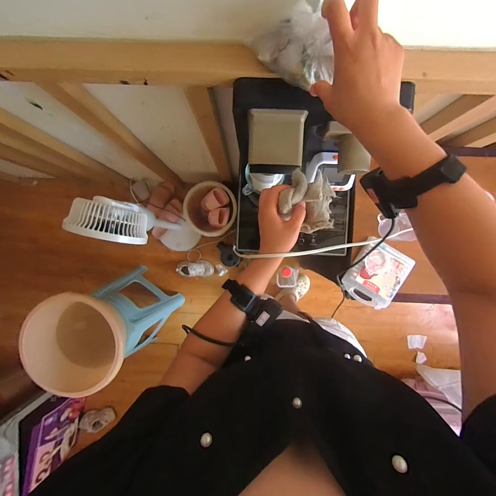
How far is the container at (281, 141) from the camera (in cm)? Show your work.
Endpoints: (277, 109), (277, 173)
True span ≈ 12.1 cm
Span in pixels = 173 − 109 = 64 px
Focal length ≈ 230 px
Distance = focal length × true span ÷ span in pixels = 230 × 12.1 ÷ 64 = 43.5 cm
